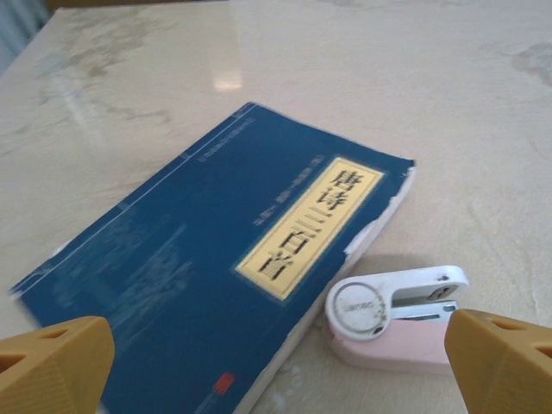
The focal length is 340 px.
Euclidean the surface at (x=47, y=303)–the blue book at (x=216, y=276) ... 0.083 meters
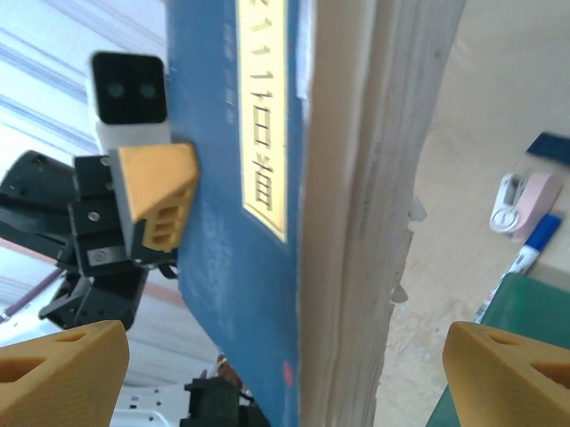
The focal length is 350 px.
Euclidean the pen at (x=534, y=253)–the surface at (x=313, y=58) ... 0.333 meters
